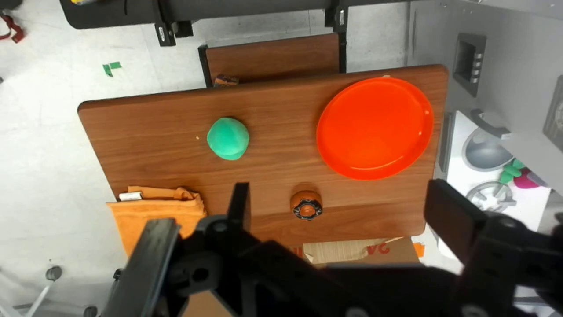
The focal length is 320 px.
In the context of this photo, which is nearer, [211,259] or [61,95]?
[211,259]

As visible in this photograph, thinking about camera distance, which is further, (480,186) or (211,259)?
(480,186)

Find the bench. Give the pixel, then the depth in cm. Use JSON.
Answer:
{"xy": [273, 171], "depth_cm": 58.7}

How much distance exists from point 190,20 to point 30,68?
1143 millimetres

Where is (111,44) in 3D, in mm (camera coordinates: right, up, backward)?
(-640, 431, -1208)

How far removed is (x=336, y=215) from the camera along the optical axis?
0.634 meters

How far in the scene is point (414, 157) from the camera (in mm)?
543

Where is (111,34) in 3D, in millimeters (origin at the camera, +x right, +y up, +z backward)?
(-629, 461, -1190)

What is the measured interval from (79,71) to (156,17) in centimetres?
101.0

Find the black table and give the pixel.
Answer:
(255, 11)

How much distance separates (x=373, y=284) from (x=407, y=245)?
63.0 centimetres

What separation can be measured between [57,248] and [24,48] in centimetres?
108.7

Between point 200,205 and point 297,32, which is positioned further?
point 297,32

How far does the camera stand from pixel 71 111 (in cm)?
135.4

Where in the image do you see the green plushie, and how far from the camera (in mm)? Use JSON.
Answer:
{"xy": [227, 138], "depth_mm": 483}

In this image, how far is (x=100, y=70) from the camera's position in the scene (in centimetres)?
126.0

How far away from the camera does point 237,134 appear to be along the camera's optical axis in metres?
0.484

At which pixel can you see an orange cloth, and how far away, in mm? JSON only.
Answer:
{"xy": [154, 210], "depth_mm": 608}

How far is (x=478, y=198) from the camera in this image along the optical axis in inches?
37.58

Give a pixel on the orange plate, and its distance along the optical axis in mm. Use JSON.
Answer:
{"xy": [375, 129], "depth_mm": 536}

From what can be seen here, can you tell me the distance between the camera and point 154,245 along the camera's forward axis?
0.102 metres

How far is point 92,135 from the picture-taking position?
55.1 centimetres
